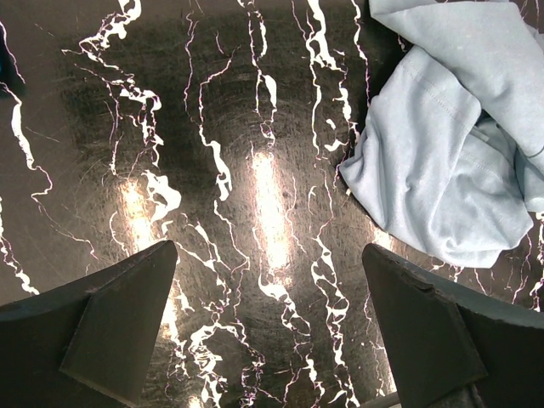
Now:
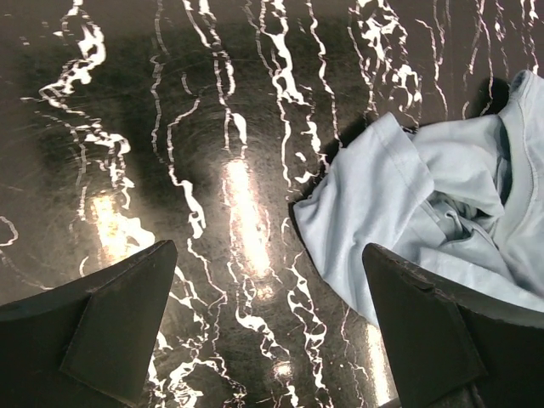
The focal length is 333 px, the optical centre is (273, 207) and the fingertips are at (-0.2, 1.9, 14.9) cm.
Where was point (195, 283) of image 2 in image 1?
[219, 246]
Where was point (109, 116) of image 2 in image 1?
[142, 71]
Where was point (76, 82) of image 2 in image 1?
[112, 36]
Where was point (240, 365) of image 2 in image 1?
[260, 334]
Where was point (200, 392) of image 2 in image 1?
[219, 356]
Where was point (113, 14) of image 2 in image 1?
out of view
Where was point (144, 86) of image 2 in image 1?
[178, 43]
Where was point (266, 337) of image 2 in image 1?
[287, 308]
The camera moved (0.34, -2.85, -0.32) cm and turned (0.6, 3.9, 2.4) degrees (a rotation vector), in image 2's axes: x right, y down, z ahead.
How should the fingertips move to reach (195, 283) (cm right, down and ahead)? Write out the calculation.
In image 1: (219, 246)
Lens distortion: small
With the camera's turn undone = (219, 246) rotated by (-0.6, -3.9, -2.4) degrees = (197, 253)
Shift in y = 253 − 283 = -30 px
Pixels from centre = 253 − 207 = 46 px
Depth = (focal length × move down − pixels from centre × move ahead) / shift = (333 × (-2.85) − 46 × (-0.32)) / (-30) = (-949.05 − (-14.72)) / (-30) = -934.33 / (-30) = 31.1 cm
Right of the camera = (x − centre x) × depth / focal length = (195 − 273) × 31.1 / 333 = -7.3 cm
Down from the camera = (y − centre y) × depth / focal length = (283 − 207) × 31.1 / 333 = 7.1 cm
From the fingertips = (right, down, depth) − fingertips = (-7.3, 7.1, 31.1) − (-0.2, 1.9, 14.9) = (-7.1, 5.2, 16.2) cm
If I closed now, would that point be between the fingertips? no
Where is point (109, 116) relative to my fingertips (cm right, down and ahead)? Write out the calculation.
In image 1: (142, 71)
Lens distortion: small
With the camera's turn undone = (142, 71) rotated by (-0.6, -3.9, -2.4) degrees = (110, 77)
Shift in y = 77 − 116 = -39 px
Pixels from centre = 77 − 207 = -130 px
Depth = (focal length × move down − pixels from centre × move ahead) / shift = (333 × (-2.85) − (-130) × (-0.32)) / (-39) = (-949.05 − 41.6) / (-39) = -990.65 / (-39) = 25.4 cm
Right of the camera ≈ -12.7 cm
Down from the camera ≈ -7.0 cm
From the fingertips = (right, down, depth) − fingertips = (-12.7, -7.0, 25.4) − (-0.2, 1.9, 14.9) = (-12.5, -8.9, 10.5) cm
If I closed now, would that point be between the fingertips? no
